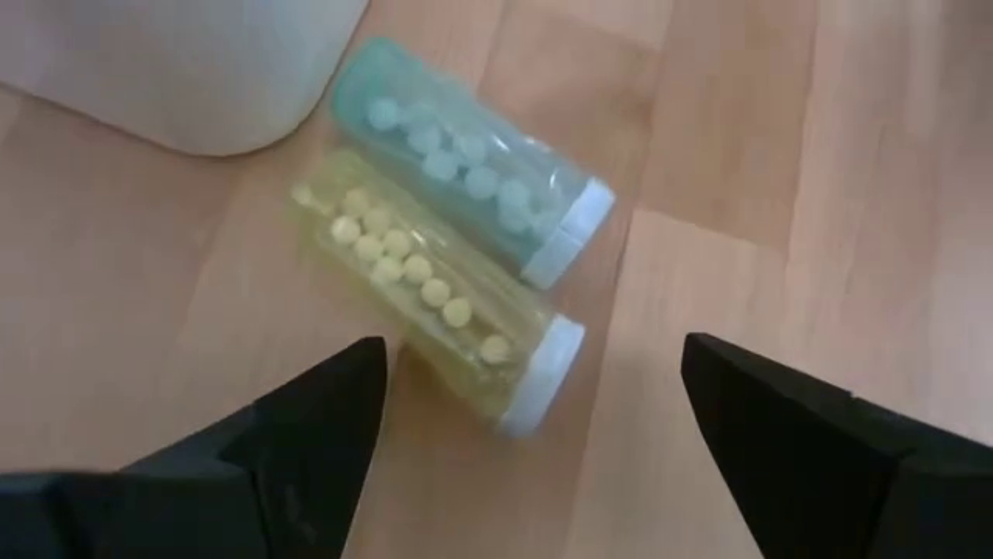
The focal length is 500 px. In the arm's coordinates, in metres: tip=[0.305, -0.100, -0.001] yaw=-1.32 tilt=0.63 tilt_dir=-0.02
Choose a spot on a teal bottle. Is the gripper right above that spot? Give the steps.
Teal bottle: at (464, 156)
Where the gripper would land: (544, 366)
Offset right in the picture ≈ -0.019 m
Offset up in the picture ≈ 0.044 m
Picture right, in the arm's axes = (cos(yaw), sin(yaw)) = (cos(-1.32), sin(-1.32)) = (0.248, -0.969)
Picture up, in the arm's axes = (-sin(yaw), cos(yaw)) = (0.969, 0.248)
Move = offset right × picture right + offset up × picture up = -0.019 × (0.248, -0.969) + 0.044 × (0.969, 0.248) = (0.038, 0.029) m
Target = tip + move = (0.305, -0.100) + (0.038, 0.029) = (0.343, -0.071) m
Distance to move = √(0.038² + 0.029²) = 0.048 m
Lined up (within 0.02 m)? 0.048 ≥ 0.02, so no
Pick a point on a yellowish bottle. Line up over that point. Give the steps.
Yellowish bottle: at (442, 288)
Where the gripper would land: (544, 366)
Offset right in the picture ≈ -0.023 m
Offset up in the picture ≈ 0.014 m
Picture right, in the arm's axes = (cos(yaw), sin(yaw)) = (cos(-1.32), sin(-1.32)) = (0.248, -0.969)
Picture up, in the arm's axes = (-sin(yaw), cos(yaw)) = (0.969, 0.248)
Move = offset right × picture right + offset up × picture up = -0.023 × (0.248, -0.969) + 0.014 × (0.969, 0.248) = (0.008, 0.026) m
Target = tip + move = (0.305, -0.100) + (0.008, 0.026) = (0.313, -0.074) m
Distance to move = √(0.008² + 0.026²) = 0.027 m
Lined up before the move (within 0.02 m)? 0.027 ≥ 0.02, so no
